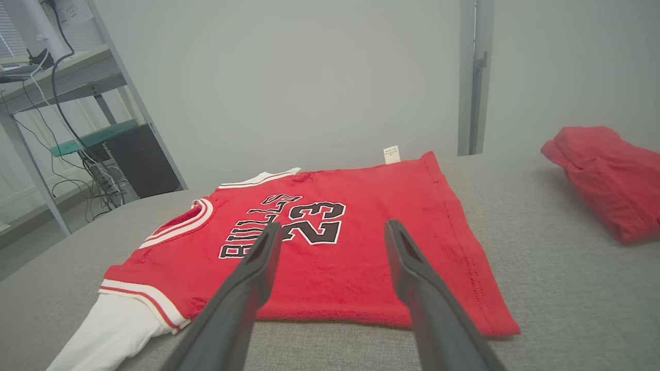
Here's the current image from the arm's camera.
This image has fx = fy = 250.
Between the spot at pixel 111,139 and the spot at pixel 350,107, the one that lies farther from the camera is the spot at pixel 111,139.
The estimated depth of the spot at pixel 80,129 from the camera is 222 cm.
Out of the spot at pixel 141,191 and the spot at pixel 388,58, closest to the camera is the spot at pixel 388,58.
